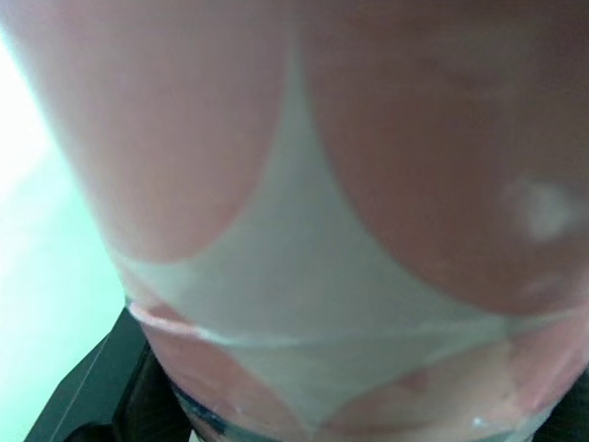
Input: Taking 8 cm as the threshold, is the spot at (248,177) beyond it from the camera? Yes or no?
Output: no
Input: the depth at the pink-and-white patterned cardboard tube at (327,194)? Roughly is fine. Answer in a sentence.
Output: It's about 5 cm away.
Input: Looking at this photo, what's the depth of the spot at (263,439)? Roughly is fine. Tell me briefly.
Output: Approximately 6 cm.
